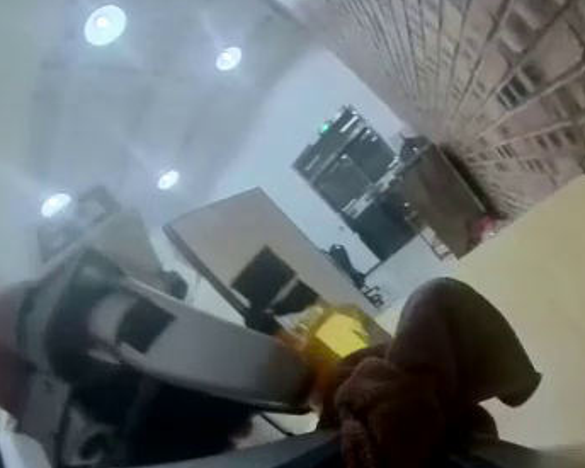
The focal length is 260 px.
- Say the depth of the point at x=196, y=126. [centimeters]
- 599.0 centimeters
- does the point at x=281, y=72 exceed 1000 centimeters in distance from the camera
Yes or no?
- no
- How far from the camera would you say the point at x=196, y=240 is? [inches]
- 69.7 inches
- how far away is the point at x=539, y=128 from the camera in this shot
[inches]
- 13.5 inches
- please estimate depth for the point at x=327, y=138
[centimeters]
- 555.0 centimeters
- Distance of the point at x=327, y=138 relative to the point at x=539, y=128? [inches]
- 216.8 inches
